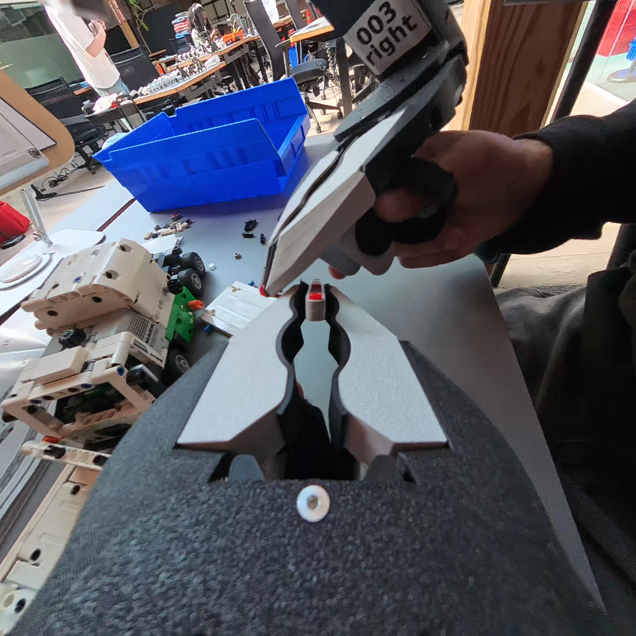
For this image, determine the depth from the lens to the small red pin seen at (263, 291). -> 12.2 centimeters
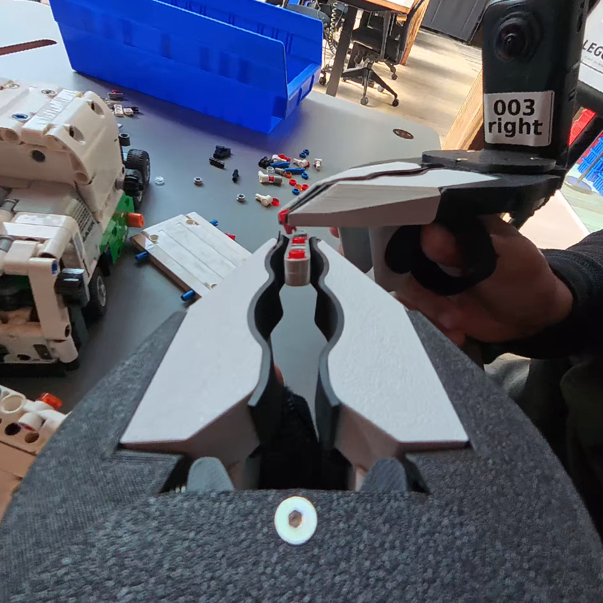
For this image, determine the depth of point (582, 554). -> 5.2 centimeters
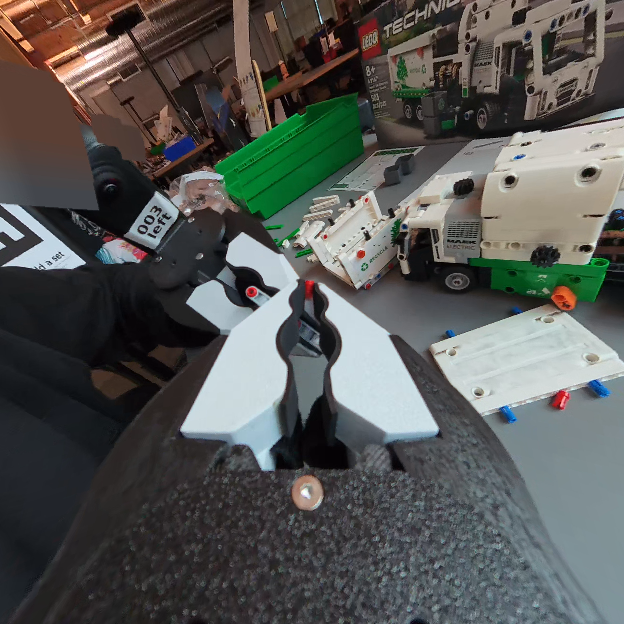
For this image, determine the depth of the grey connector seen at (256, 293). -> 15.2 centimeters
